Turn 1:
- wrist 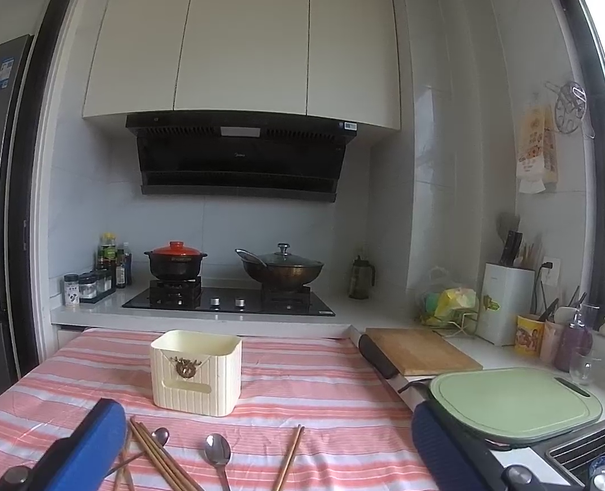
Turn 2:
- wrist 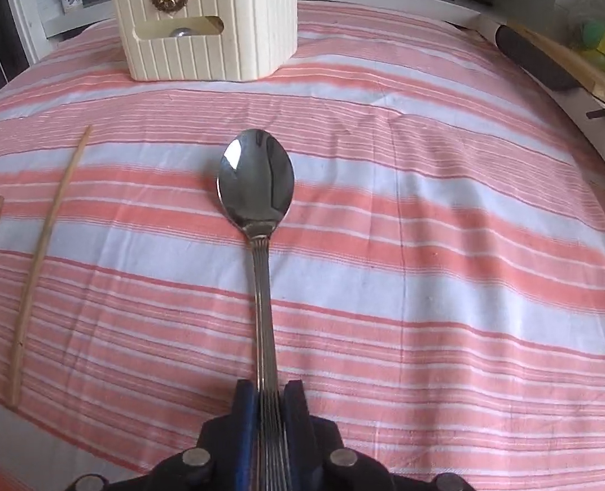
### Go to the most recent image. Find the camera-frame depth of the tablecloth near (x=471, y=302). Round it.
15 cm

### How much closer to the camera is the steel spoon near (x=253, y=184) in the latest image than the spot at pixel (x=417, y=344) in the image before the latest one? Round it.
67 cm

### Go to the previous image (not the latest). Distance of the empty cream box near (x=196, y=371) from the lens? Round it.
56 cm

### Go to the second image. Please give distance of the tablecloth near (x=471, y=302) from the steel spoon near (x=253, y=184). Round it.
13 cm

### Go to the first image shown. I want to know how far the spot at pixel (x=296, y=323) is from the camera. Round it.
108 cm

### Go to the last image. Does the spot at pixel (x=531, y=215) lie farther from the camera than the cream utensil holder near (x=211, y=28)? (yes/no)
No

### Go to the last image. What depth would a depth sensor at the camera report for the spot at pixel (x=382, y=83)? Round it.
30 cm

